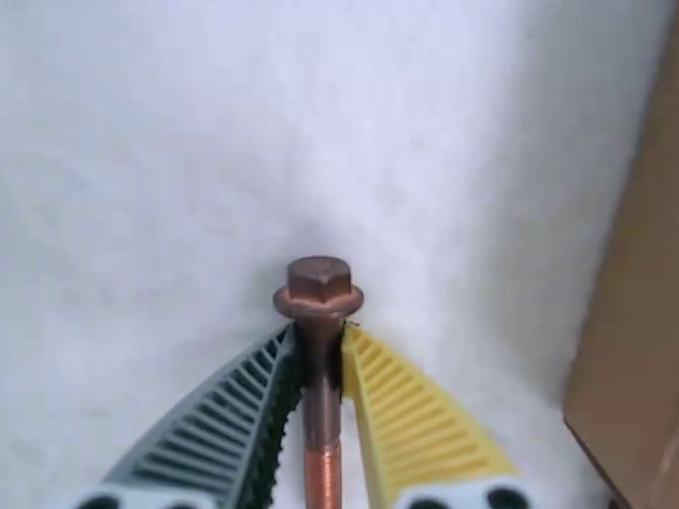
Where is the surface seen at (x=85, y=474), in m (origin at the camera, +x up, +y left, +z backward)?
(-0.064, 0.074, -0.141)

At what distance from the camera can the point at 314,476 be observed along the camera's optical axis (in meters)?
0.133

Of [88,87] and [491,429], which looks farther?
[491,429]

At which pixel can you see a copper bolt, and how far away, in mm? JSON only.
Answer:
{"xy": [319, 292], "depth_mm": 113}

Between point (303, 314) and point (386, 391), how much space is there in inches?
1.06

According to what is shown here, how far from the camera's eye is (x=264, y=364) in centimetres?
10.8

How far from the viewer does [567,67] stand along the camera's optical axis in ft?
0.394

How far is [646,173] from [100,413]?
15.7 centimetres

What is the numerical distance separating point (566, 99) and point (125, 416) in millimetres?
145

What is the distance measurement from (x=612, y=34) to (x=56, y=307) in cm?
15.8

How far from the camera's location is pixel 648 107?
12.3cm

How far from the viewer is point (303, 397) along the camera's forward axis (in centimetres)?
12.5

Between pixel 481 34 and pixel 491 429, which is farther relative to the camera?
pixel 491 429

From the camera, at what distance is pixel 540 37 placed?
0.119m

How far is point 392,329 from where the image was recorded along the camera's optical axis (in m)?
0.134

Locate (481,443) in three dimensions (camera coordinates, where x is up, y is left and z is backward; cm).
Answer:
(-3.2, -2.4, -8.3)

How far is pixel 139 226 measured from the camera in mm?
126
